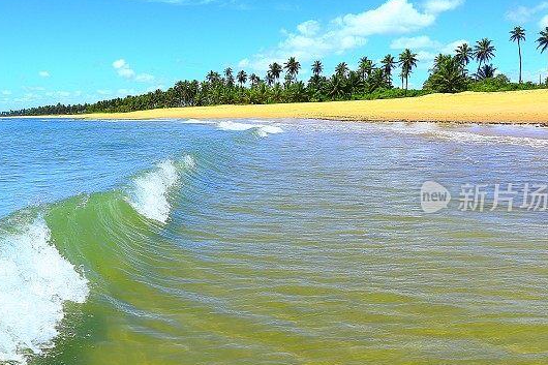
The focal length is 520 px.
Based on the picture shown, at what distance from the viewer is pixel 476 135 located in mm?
29742

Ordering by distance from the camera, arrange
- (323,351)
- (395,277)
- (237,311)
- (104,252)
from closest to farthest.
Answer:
(323,351) < (237,311) < (395,277) < (104,252)

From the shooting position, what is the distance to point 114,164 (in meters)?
19.6

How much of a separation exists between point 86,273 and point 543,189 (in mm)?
10311

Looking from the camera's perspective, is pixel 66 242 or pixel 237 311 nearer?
pixel 237 311

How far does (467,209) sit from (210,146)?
18.7 m

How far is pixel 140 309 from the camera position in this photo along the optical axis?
5238 millimetres

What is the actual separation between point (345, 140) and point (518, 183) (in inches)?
635

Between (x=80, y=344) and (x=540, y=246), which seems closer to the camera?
(x=80, y=344)

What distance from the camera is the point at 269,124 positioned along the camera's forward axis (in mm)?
55939

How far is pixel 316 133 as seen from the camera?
3552 cm

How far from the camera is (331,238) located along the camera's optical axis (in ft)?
25.6

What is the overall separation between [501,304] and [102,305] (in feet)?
13.2

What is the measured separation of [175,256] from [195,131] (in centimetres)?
4001

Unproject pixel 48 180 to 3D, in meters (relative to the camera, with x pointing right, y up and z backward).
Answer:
(-6.84, 0.06, -15.17)

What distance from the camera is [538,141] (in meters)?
25.5

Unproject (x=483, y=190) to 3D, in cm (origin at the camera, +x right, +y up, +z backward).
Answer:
(470, -20, -1203)

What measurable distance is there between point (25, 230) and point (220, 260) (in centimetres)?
278

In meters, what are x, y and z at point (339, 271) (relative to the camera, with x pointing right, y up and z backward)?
(0.78, -1.07, -6.22)

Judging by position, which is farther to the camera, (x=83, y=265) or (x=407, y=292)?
(x=83, y=265)

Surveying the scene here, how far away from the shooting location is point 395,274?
6055mm

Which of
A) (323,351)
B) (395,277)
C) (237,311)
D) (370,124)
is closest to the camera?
(323,351)

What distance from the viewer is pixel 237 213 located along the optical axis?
10.1m
